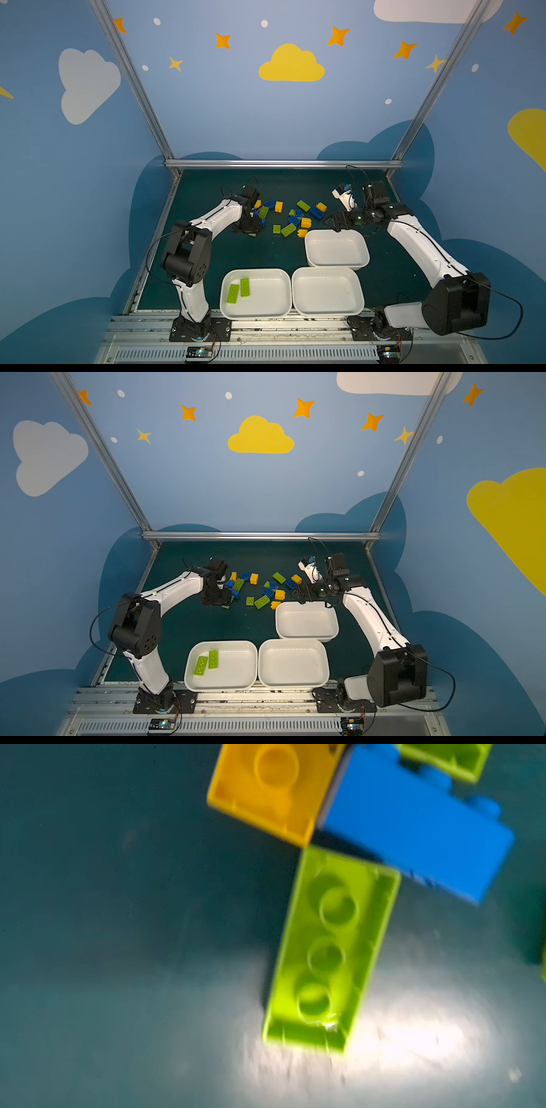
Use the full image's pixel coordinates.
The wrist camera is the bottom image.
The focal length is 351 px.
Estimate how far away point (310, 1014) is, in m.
0.12
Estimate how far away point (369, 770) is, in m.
0.09
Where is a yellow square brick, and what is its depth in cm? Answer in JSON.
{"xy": [275, 763], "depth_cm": 10.2}
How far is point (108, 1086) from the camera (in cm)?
13.8
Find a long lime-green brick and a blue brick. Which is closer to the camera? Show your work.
Long lime-green brick: at (330, 951), depth: about 12.0 cm
Blue brick: at (413, 823), depth: about 9.2 cm
Compare the depths: 9.2 < 12.0
Answer: blue brick
